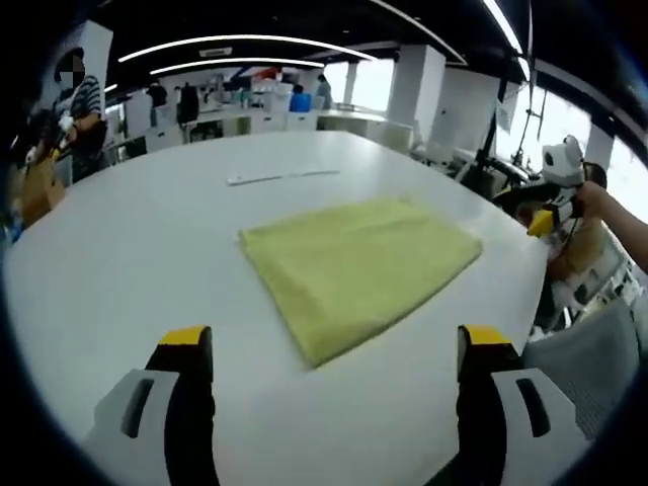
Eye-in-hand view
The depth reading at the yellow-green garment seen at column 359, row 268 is 27.7 cm.
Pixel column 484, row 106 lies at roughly 275.2 cm from the camera.
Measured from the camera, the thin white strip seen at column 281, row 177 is 49.2 cm away.
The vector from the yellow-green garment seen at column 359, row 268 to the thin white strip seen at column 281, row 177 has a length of 32.5 cm.
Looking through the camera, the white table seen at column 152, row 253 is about 24.1 cm away.
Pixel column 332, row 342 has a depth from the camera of 19.2 cm.
